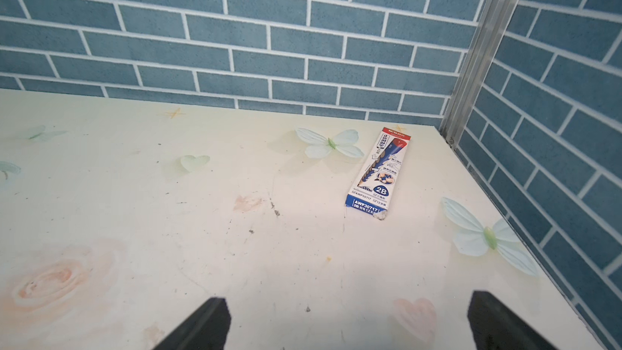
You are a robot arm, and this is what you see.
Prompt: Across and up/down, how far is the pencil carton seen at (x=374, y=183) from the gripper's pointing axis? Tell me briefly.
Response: Shift 3.8 centimeters right and 7.6 centimeters down.

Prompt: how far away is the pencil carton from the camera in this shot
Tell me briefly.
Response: Estimated at 31.3 centimeters.

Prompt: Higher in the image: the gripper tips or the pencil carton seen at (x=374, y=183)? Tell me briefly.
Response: The pencil carton seen at (x=374, y=183) is higher in the image.

